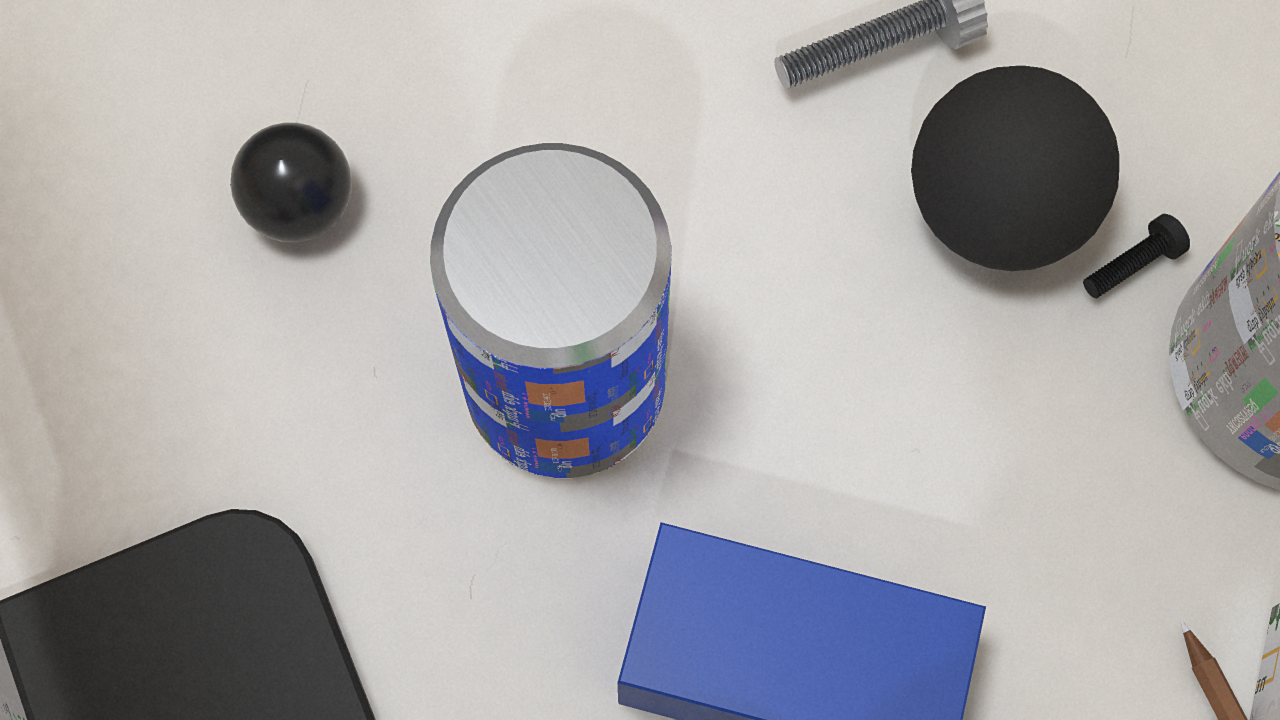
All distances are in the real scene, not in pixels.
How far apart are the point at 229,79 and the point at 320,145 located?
0.067 metres

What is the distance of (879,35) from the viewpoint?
2.146 feet

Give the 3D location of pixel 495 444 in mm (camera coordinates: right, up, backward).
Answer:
(-46, -27, -610)

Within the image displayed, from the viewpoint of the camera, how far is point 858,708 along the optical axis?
0.558 m

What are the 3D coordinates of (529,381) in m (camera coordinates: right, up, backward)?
(-0.030, -0.006, -0.525)

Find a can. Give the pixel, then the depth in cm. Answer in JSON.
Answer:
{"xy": [556, 305], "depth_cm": 51.3}

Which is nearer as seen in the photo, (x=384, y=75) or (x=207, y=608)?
(x=207, y=608)

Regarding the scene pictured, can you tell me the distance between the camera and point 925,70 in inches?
26.44

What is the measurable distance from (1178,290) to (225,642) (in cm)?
33.4

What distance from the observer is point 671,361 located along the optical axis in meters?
0.637

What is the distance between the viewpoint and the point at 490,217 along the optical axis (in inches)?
20.51

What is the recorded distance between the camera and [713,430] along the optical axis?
2.064 ft

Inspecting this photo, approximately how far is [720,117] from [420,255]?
11.5 centimetres

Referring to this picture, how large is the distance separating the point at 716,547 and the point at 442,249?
0.418 feet

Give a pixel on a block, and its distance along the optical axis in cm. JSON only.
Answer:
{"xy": [790, 639], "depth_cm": 56.4}

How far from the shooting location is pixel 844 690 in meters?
0.559

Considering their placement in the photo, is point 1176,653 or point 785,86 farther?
point 785,86

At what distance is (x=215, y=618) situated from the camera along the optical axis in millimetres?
598

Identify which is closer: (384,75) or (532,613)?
(532,613)
